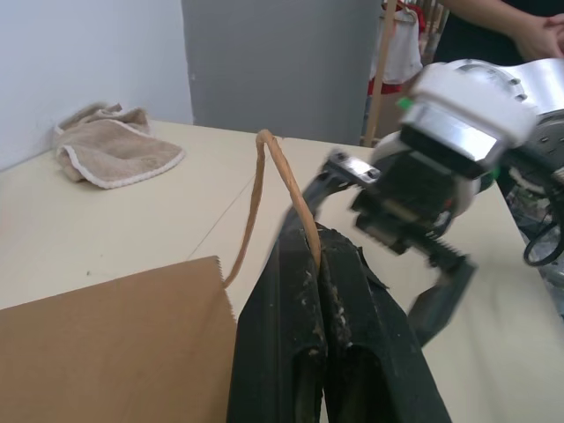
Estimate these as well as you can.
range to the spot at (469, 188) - 16.0 centimeters
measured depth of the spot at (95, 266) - 36.7 centimeters
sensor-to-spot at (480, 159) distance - 12.9 centimeters
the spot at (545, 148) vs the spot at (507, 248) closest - the spot at (545, 148)
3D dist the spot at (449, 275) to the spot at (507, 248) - 29.5 centimeters
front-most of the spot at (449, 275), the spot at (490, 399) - the spot at (449, 275)
